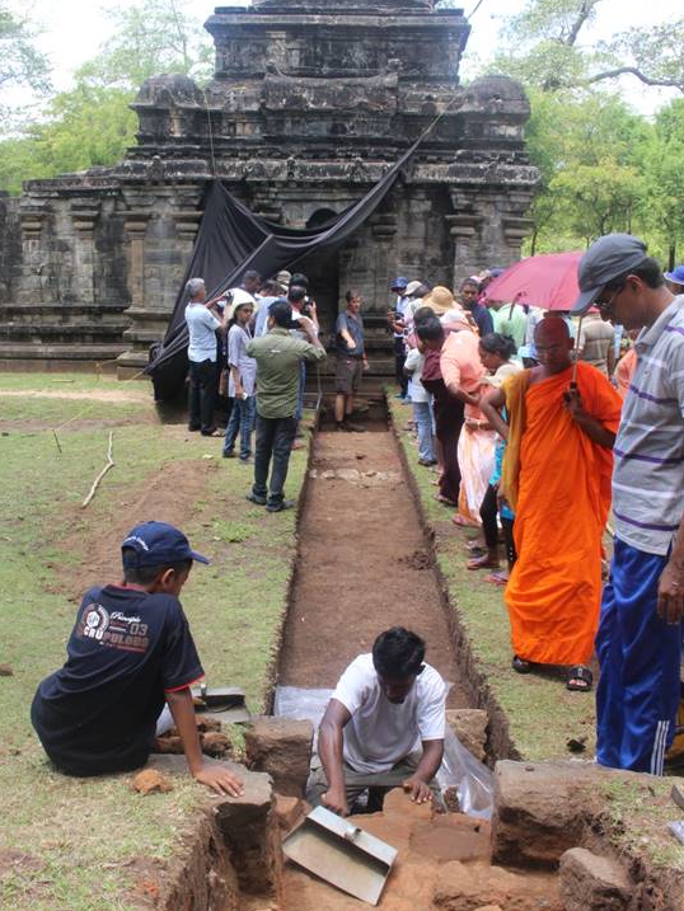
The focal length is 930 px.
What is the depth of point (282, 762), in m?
3.793
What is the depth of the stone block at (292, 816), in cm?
346.4
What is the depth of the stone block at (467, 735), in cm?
443.4
